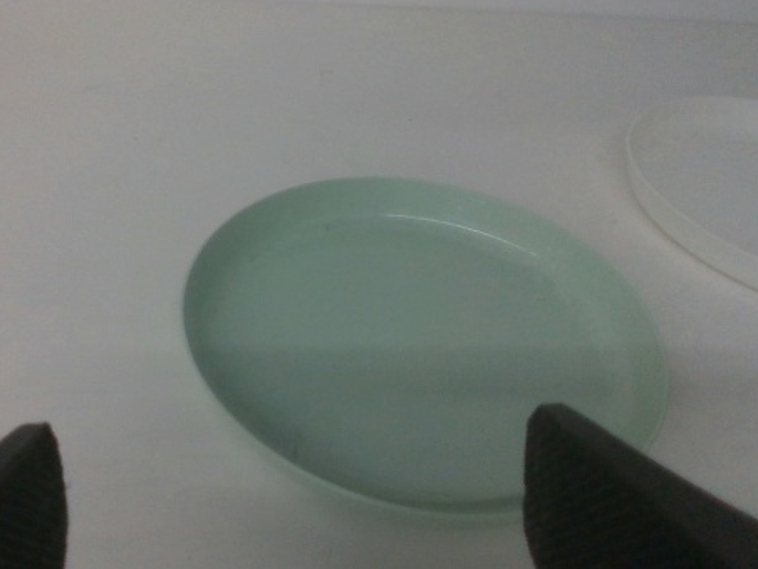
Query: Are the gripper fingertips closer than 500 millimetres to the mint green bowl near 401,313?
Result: yes
